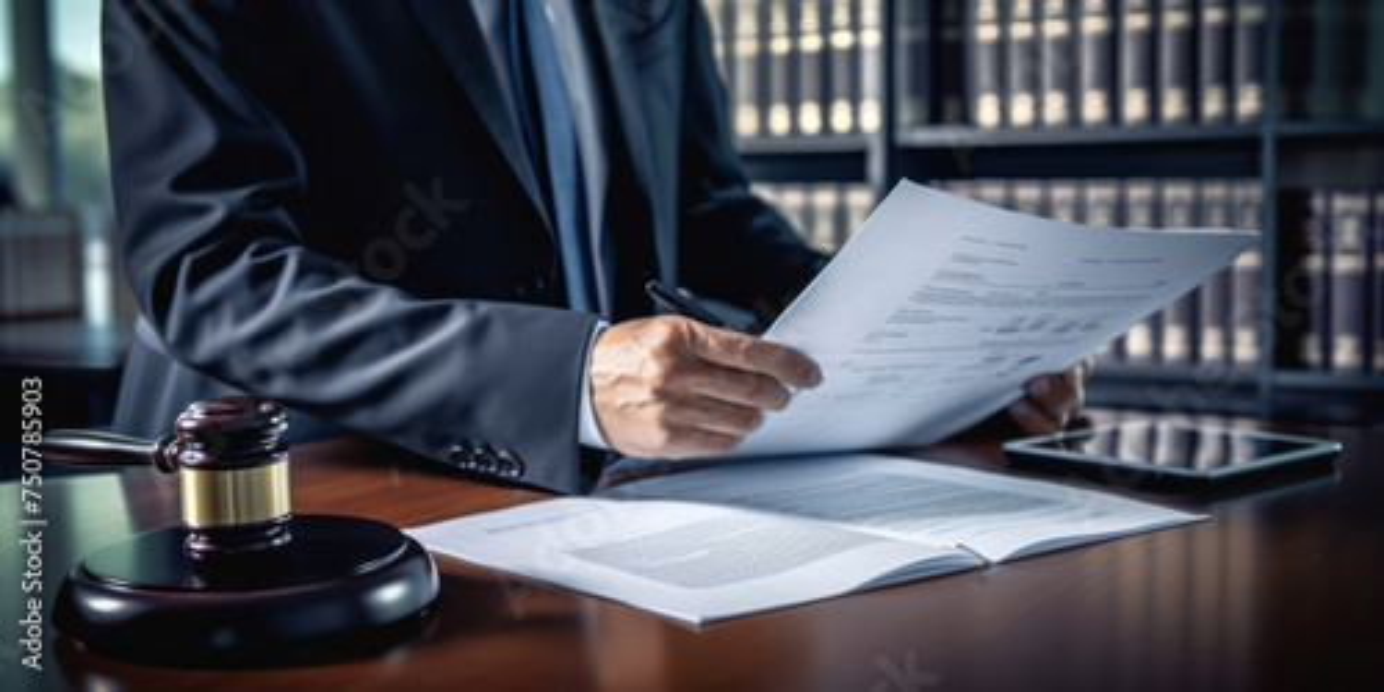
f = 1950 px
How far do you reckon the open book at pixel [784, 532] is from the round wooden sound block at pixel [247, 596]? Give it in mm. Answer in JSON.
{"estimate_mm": 273}
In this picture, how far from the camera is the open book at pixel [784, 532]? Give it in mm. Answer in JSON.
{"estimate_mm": 927}
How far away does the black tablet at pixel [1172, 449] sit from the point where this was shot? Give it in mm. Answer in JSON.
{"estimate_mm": 1122}
